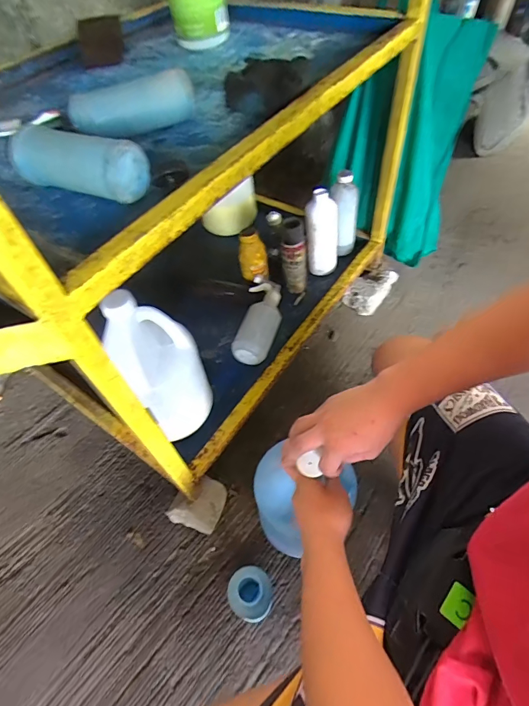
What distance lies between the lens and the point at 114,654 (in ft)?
1.967

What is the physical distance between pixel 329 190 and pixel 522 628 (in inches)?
29.27

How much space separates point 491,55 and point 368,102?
1093 mm

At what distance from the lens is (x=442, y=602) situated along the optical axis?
1.110ft

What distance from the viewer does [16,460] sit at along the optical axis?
790 millimetres

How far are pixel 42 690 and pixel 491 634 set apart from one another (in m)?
0.647

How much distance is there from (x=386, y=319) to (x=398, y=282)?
5.93 inches

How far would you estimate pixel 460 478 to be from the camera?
446 mm

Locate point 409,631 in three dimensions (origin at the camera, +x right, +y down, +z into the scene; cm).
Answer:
(13.7, 26.4, 36.6)

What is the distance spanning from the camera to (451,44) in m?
0.690

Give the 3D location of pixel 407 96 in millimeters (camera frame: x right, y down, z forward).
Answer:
(262, -470, 706)

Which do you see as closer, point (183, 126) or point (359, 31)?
point (183, 126)

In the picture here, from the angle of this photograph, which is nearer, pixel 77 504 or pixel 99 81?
pixel 99 81

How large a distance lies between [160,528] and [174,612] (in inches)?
5.41

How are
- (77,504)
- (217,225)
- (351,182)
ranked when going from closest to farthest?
(77,504)
(351,182)
(217,225)

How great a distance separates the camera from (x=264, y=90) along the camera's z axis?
47.2 cm

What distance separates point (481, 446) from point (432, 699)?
0.256 meters

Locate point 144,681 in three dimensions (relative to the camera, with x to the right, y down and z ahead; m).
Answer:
(-0.181, 0.494, 0.580)

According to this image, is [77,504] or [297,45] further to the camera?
[77,504]

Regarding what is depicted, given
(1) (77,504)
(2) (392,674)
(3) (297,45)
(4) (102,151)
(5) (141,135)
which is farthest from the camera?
(1) (77,504)

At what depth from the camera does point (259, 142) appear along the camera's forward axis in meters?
0.411

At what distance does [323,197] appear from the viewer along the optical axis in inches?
31.11

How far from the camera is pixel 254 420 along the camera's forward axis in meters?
0.813
